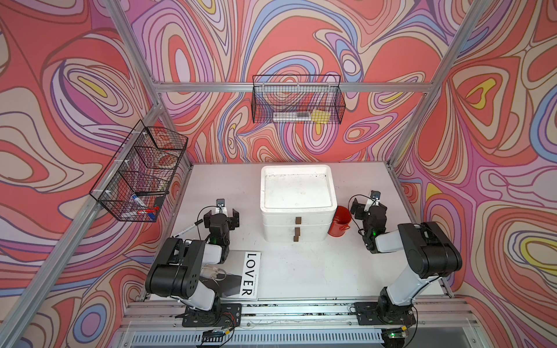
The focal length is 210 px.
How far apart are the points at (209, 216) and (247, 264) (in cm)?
24.4
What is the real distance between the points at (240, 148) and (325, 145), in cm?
47.7
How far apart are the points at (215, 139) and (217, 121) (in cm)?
11.4
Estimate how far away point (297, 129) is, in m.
1.10
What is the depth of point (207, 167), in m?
1.25
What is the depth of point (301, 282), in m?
0.83
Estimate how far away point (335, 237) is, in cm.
94.6
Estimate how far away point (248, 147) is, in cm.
118.6
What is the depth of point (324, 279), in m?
0.83
